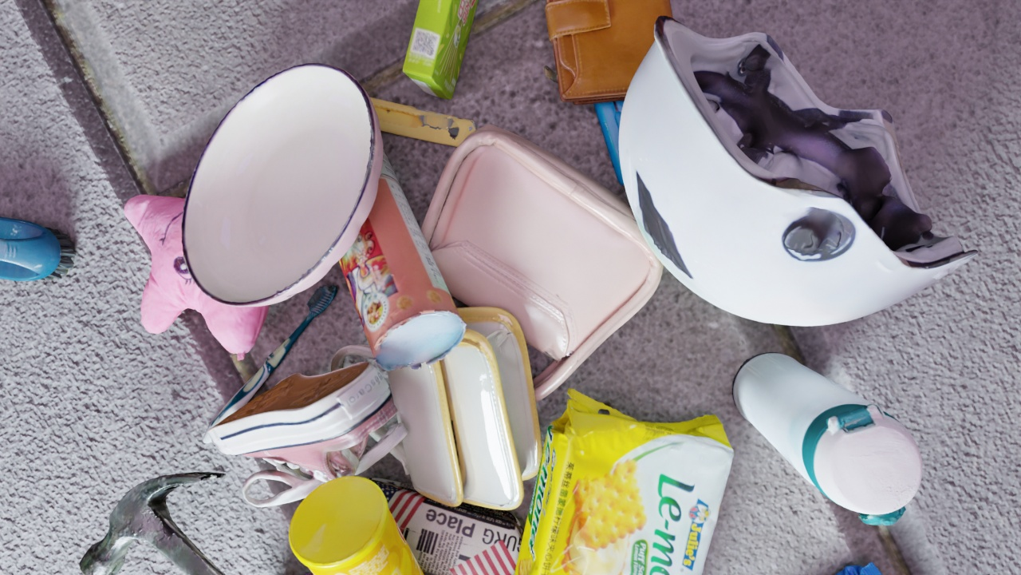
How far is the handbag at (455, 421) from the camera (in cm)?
61.0
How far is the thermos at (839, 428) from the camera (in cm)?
52.2
